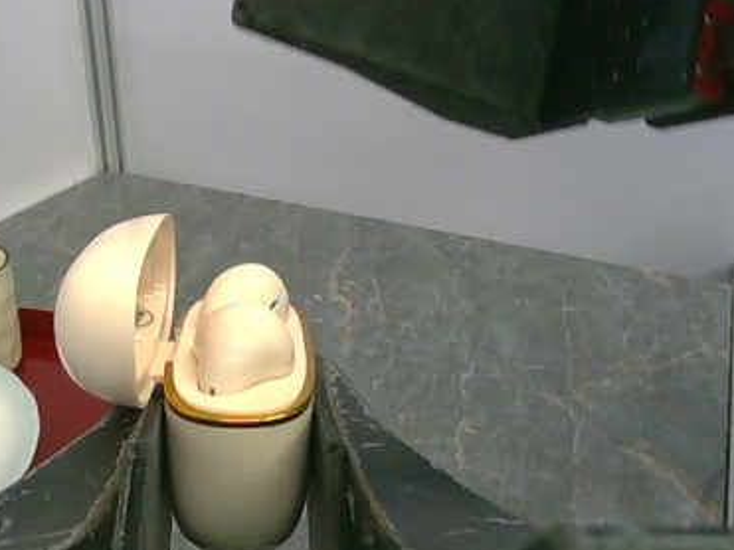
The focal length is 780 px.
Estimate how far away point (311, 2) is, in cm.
16.0
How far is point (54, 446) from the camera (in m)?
0.499
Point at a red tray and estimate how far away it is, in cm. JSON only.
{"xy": [70, 408], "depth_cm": 53.8}
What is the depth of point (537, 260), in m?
0.735
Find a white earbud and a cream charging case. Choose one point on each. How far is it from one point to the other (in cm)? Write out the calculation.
White earbud: pixel (246, 347), depth ≈ 11.2 cm
Cream charging case: pixel (236, 446), depth ≈ 10.6 cm
Difference in the image plane ≈ 1.3 cm
Depth difference = 11.2 - 10.6 = 0.6 cm
Straight-line distance = sqrt(difference in the image plane^2 + depth difference^2) = sqrt(1.3^2 + 0.6^2) = 1.4 cm
